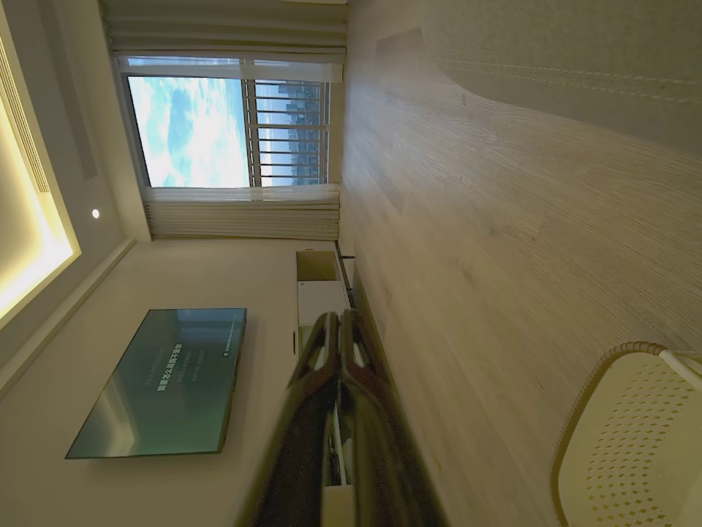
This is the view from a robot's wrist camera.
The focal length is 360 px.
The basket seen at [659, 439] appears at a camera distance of 0.47 m.
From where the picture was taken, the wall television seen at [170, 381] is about 2.09 m away.
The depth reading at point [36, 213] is 2.86 m.
